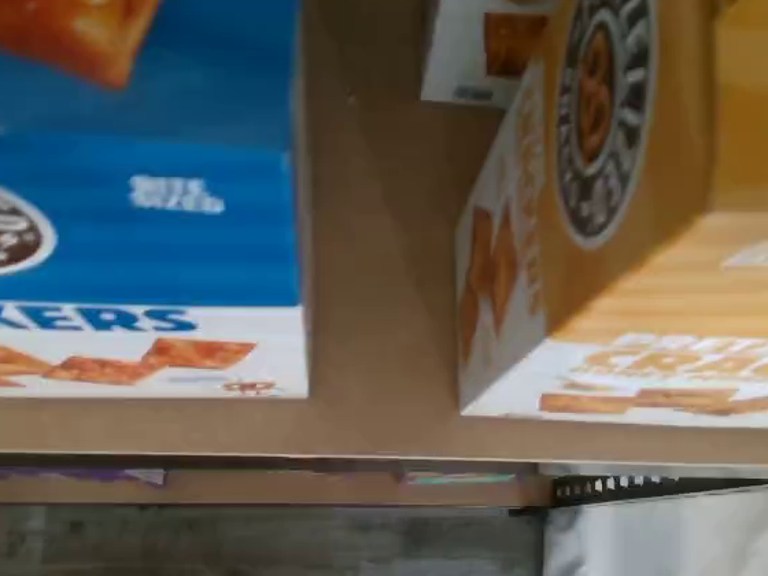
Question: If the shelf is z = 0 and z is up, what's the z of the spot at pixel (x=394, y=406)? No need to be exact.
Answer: Its height is 0 mm.

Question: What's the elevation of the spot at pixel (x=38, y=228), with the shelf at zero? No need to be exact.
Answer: Its height is 173 mm.

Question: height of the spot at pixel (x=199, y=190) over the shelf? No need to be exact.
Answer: It's 194 mm up.

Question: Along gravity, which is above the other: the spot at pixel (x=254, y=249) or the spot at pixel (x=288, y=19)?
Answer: It's the spot at pixel (x=288, y=19).

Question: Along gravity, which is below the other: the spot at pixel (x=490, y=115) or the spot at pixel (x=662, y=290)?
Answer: The spot at pixel (x=490, y=115) is lower.

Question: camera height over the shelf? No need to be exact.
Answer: It's 311 mm up.

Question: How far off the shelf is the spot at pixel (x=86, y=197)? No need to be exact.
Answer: It's 188 mm up.

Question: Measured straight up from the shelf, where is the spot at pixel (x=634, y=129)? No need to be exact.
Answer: Its height is 189 mm.

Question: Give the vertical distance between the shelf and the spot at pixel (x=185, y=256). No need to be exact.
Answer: Its height is 164 mm.

